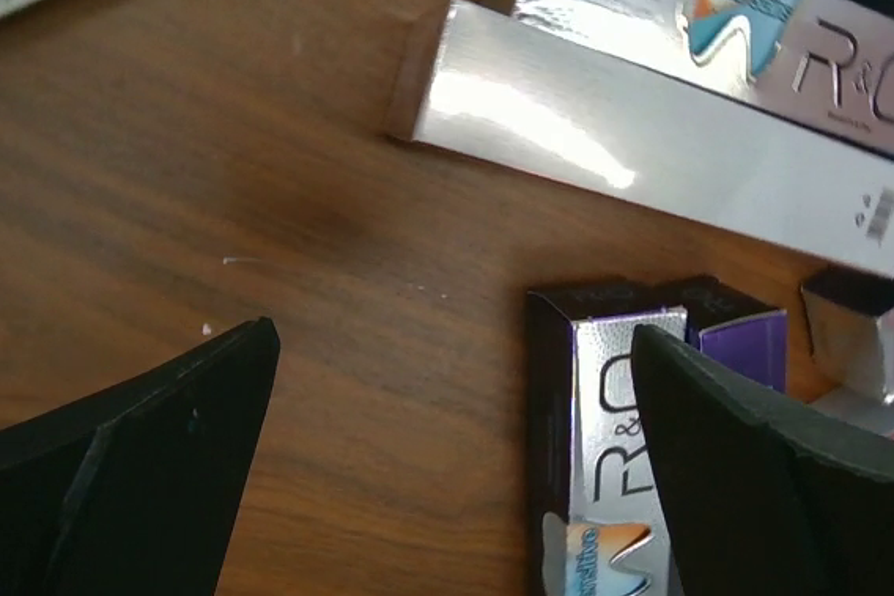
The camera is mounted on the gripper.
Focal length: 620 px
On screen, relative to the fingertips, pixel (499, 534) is lower.
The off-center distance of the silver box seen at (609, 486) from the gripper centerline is 5.6 cm right.
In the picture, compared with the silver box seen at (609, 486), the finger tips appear higher.
